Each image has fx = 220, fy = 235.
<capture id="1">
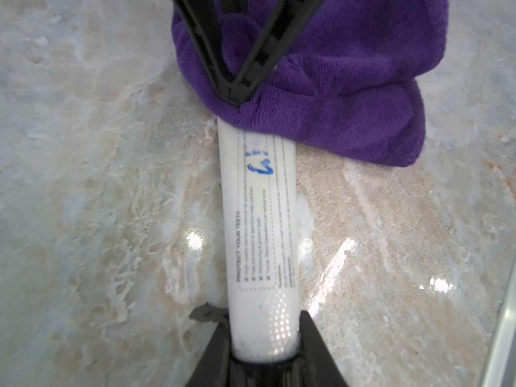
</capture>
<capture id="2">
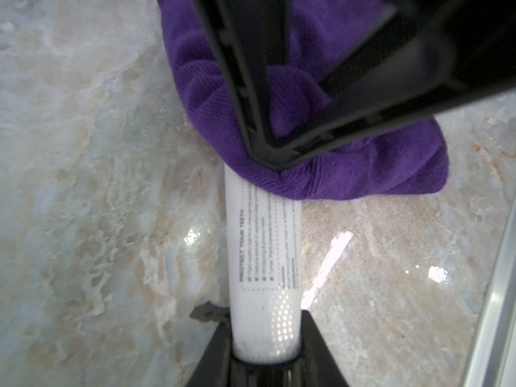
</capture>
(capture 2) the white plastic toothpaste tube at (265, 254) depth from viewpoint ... 82 millimetres
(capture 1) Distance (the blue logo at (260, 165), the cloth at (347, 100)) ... 60 millimetres
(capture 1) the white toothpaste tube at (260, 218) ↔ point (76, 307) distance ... 85 millimetres
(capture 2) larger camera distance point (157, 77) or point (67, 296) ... point (157, 77)
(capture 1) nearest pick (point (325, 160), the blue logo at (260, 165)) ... the blue logo at (260, 165)
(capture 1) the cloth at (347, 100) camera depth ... 115 millimetres
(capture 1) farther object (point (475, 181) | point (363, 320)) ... point (475, 181)
